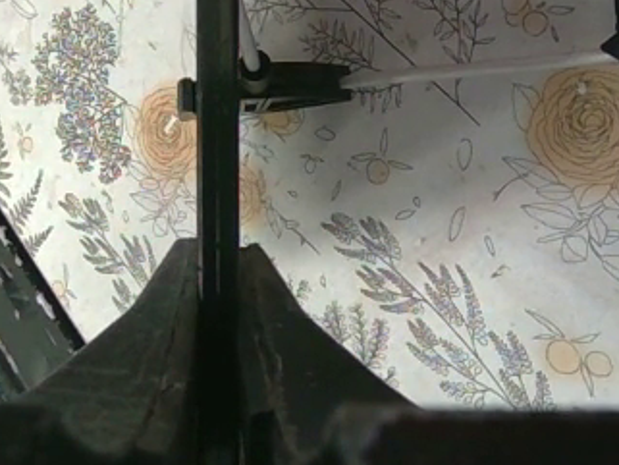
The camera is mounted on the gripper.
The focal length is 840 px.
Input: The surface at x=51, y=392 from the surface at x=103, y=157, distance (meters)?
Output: 0.310
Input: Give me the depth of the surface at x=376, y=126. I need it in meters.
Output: 0.311
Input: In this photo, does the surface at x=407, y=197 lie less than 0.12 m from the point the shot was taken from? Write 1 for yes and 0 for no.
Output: 0
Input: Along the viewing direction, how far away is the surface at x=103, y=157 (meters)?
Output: 0.377
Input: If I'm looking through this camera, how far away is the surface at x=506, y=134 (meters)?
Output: 0.289
